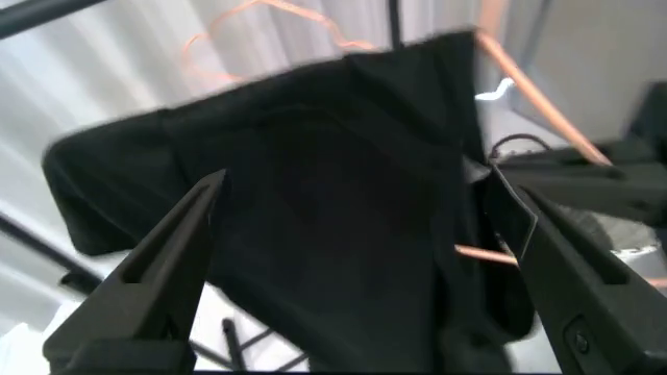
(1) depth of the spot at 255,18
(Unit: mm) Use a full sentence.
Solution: Relative to the camera, the spot at 255,18 sits at a depth of 1004 millimetres.
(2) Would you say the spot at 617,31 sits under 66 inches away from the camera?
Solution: yes
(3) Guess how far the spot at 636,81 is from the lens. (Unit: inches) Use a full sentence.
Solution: In this image, the depth of the spot at 636,81 is roughly 47.1 inches.
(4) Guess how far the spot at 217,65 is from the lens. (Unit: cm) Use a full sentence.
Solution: The z-distance from the camera to the spot at 217,65 is 104.4 centimetres.
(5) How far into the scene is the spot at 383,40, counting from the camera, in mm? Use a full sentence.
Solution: The camera sees the spot at 383,40 at a depth of 1230 millimetres.
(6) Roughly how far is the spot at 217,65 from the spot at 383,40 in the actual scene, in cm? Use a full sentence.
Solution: Between the spot at 217,65 and the spot at 383,40, the distance is 59.3 centimetres.
